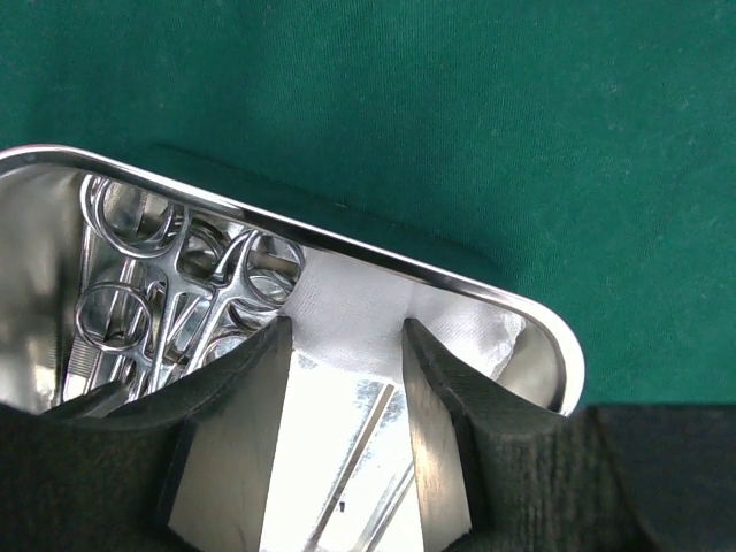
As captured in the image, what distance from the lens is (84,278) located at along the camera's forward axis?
0.15 m

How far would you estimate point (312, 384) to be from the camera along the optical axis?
0.17 metres

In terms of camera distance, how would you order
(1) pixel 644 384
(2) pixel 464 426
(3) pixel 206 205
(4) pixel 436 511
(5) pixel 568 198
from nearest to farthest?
(2) pixel 464 426 → (4) pixel 436 511 → (3) pixel 206 205 → (5) pixel 568 198 → (1) pixel 644 384

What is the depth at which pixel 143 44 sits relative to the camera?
0.12m

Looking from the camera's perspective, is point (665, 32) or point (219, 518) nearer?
point (219, 518)

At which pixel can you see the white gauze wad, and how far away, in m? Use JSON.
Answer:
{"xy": [358, 304], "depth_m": 0.141}

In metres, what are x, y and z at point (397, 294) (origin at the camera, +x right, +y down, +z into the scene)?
(0.010, 0.007, 0.140)

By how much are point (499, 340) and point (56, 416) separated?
0.434 feet

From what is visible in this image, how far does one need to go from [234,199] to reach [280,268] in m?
0.03

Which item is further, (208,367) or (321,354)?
(321,354)

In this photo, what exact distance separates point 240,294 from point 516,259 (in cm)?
9.1

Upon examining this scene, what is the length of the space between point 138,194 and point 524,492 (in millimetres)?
132

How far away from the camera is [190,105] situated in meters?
0.13

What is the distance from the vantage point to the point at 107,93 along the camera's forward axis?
0.13 metres

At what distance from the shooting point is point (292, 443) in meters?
0.19

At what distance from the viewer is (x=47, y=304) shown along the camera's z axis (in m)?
0.15

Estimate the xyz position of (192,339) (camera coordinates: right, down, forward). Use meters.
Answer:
(-0.060, 0.023, 0.155)

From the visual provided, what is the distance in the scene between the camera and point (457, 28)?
120 millimetres
